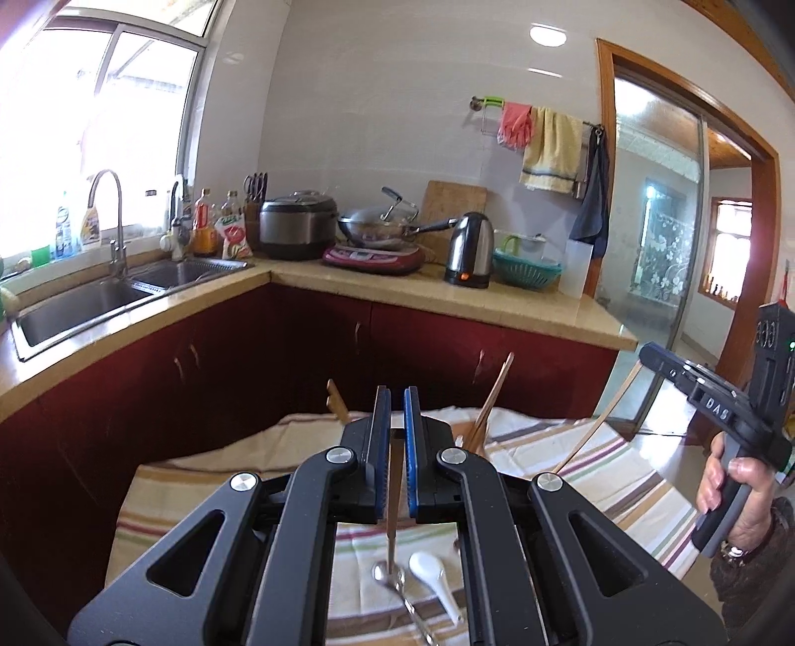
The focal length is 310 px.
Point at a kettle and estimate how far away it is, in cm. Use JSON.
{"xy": [467, 261], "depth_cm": 89.9}
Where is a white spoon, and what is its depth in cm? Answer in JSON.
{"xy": [423, 564], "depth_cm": 30.2}
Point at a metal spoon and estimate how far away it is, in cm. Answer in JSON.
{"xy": [393, 582], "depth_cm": 28.1}
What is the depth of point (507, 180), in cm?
114.6
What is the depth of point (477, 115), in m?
1.081
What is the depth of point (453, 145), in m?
1.157
